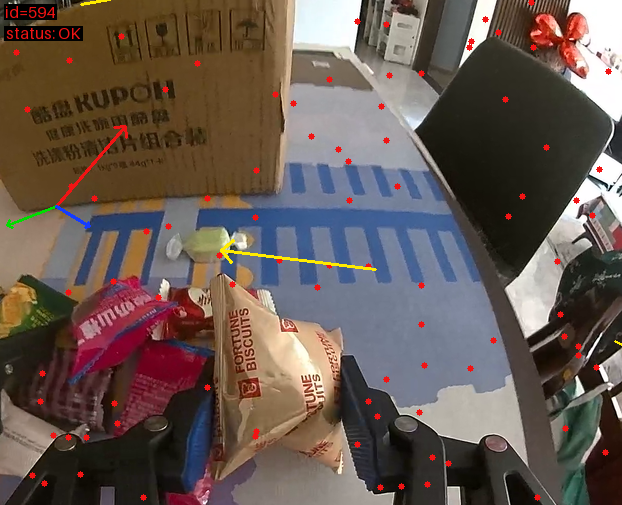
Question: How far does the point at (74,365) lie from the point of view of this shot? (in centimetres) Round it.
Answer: Approx. 10 centimetres.

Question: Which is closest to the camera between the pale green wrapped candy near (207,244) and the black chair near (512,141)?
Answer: The pale green wrapped candy.

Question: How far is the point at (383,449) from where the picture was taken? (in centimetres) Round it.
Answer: Approx. 6 centimetres.

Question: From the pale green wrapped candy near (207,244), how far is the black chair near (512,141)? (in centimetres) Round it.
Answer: Approx. 58 centimetres.

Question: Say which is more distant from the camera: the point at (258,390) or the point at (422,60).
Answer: The point at (422,60).

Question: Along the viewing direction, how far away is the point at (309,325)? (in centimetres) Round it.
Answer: Approx. 11 centimetres.

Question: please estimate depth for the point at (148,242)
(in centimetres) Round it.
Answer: Approx. 19 centimetres.

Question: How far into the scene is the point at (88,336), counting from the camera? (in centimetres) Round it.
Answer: Approx. 10 centimetres.

